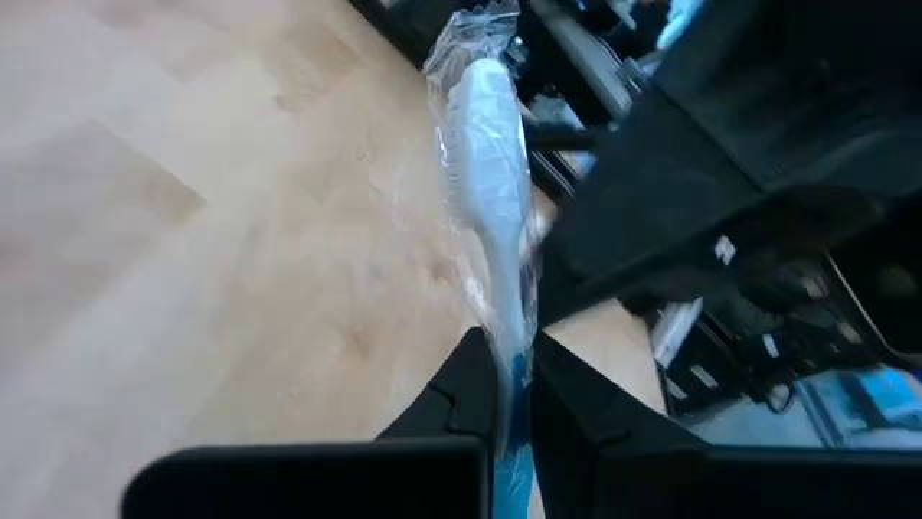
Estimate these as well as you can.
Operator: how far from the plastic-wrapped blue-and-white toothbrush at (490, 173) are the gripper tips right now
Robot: 4.1 cm
